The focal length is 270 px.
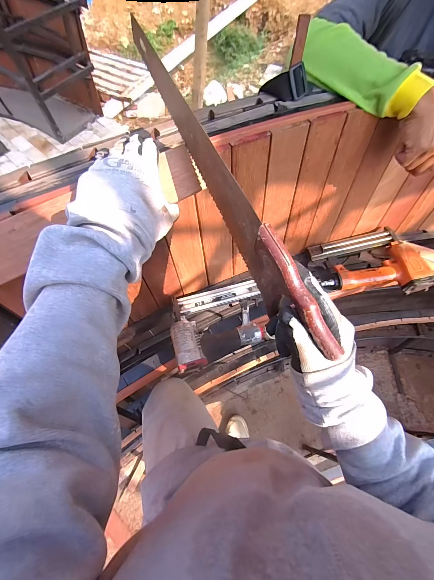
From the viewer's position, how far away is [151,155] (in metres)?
0.34

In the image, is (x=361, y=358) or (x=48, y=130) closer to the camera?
(x=361, y=358)

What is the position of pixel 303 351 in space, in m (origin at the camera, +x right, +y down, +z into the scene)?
(0.092, 0.066, 0.284)

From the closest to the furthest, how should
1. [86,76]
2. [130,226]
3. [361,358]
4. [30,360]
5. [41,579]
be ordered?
[41,579]
[30,360]
[130,226]
[361,358]
[86,76]

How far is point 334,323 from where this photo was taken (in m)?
0.29

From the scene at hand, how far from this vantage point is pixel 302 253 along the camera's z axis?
2.260 ft

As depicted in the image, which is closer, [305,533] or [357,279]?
[305,533]

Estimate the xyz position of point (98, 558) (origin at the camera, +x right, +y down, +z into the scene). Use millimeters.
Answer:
(-82, 186, 184)

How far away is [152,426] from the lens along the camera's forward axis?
0.60 m

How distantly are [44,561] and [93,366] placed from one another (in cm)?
13.0

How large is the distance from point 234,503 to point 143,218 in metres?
0.30

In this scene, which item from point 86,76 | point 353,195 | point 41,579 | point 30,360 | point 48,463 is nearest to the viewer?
point 41,579

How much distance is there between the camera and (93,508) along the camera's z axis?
0.20 meters

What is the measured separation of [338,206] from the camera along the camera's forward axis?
1.958 ft

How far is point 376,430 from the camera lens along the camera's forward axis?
300mm

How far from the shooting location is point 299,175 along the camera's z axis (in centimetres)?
49.5

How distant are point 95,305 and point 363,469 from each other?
35.3cm

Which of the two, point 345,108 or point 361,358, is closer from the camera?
point 345,108

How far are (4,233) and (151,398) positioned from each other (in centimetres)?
51.5

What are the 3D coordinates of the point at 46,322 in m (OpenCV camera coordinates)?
(-0.152, 0.029, 0.237)

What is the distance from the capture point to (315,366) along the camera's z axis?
283 mm

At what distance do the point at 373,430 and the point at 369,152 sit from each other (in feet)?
1.57

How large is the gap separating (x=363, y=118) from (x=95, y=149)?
1.416 ft
